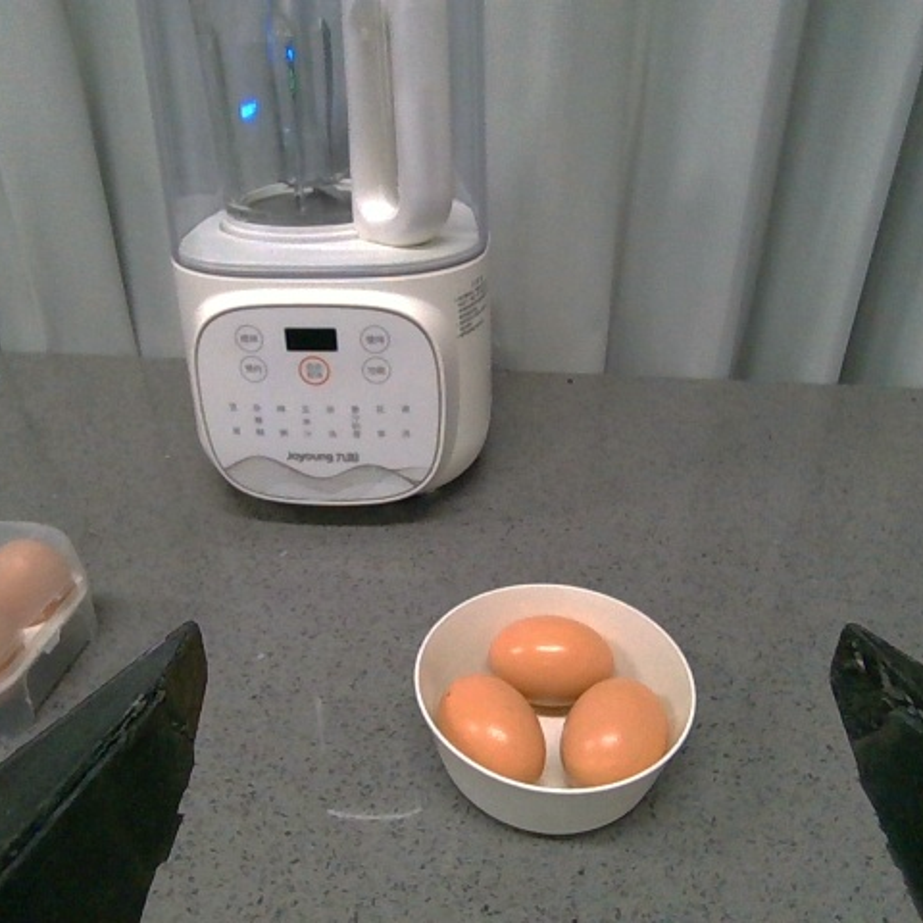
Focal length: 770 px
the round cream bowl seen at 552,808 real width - 12 centimetres
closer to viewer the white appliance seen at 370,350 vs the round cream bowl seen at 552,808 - the round cream bowl
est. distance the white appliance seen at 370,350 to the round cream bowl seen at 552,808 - 26 centimetres
